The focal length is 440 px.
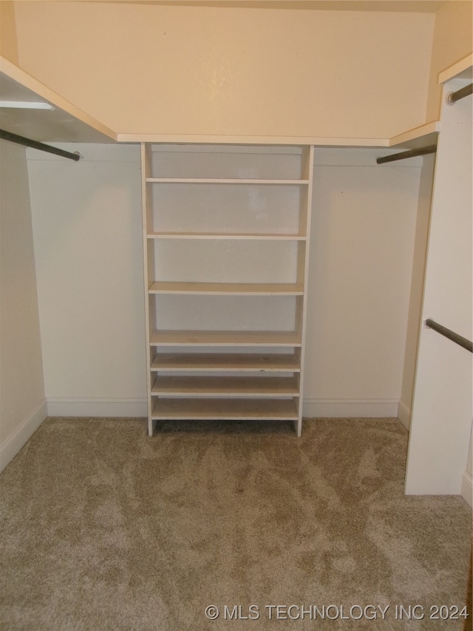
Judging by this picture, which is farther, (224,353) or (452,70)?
(224,353)

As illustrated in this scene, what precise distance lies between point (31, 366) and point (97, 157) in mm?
1400

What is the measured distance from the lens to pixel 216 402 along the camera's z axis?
3068mm

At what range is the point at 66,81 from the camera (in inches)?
104

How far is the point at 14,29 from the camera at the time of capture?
2561 mm

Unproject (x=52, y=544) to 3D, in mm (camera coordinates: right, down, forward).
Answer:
(-809, 1009, 1952)

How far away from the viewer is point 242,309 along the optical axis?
3.05 meters

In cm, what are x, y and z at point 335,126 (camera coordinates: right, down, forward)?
(61, -117, 274)

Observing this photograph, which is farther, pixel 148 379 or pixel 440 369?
pixel 148 379

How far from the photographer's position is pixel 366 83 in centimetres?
269

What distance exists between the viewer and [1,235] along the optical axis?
2.49m

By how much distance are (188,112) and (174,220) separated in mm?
651

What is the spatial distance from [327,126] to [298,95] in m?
0.25

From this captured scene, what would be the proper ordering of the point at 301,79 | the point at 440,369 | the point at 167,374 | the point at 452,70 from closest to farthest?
the point at 452,70, the point at 440,369, the point at 301,79, the point at 167,374

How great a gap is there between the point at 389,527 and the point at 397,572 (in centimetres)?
26

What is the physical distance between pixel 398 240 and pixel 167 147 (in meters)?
1.61

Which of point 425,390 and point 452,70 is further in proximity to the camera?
point 425,390

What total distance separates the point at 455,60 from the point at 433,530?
241cm

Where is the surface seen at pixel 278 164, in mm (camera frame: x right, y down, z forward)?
(268, -966, 2840)

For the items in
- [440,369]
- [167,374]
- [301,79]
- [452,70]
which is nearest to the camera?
[452,70]

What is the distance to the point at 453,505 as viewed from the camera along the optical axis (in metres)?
2.21

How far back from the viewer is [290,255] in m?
2.96

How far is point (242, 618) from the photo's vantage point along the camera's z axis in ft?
5.36
